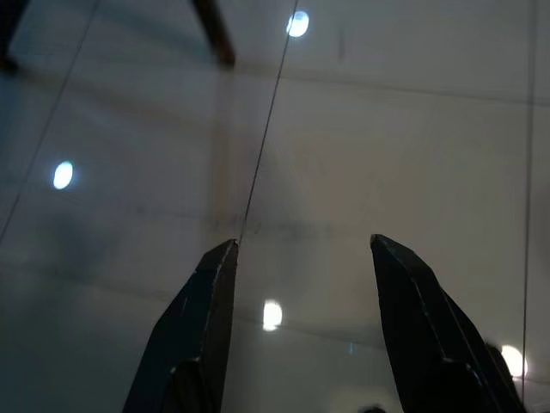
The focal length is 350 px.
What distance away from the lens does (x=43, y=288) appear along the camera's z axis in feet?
2.57

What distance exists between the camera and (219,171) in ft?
2.43

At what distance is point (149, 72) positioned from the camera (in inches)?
31.68

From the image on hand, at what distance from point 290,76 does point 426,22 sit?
0.34 metres

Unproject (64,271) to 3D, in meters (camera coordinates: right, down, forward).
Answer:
(-0.475, 0.144, 0.782)

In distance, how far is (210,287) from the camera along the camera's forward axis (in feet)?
0.27

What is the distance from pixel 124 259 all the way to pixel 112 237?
0.184ft

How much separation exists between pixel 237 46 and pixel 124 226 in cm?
47.7

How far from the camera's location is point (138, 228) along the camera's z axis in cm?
76.3

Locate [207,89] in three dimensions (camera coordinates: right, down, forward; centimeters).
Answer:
(-15.6, -26.2, 78.4)

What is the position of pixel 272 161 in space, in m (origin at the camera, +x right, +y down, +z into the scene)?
(-0.009, -0.093, 0.715)

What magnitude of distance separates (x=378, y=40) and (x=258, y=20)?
272 millimetres

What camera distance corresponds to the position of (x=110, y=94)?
0.81 metres

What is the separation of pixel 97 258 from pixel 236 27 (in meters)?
0.60

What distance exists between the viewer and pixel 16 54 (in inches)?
33.28

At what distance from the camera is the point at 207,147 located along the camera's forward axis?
0.76 m

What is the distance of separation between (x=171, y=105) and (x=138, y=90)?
89 mm

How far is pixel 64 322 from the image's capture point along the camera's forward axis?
773 mm
